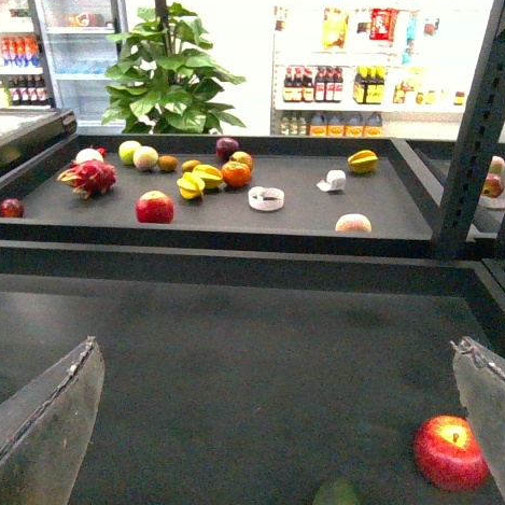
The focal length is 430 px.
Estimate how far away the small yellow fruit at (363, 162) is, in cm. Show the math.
Actual size ≈ 9.0 cm
Edges: (348, 162), (377, 162)
Size in the image = 377 - 348 = 29 px
Distance = focal length * actual size / size in the image = 430 * 9.0 / 29 = 133.4 cm
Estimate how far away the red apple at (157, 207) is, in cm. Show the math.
Actual size ≈ 9.2 cm
Edges: (136, 207), (173, 207)
Size in the image = 173 - 136 = 37 px
Distance = focal length * actual size / size in the image = 430 * 9.2 / 37 = 106.9 cm
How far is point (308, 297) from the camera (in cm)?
81.1
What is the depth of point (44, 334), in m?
0.72
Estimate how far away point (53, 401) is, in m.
0.08
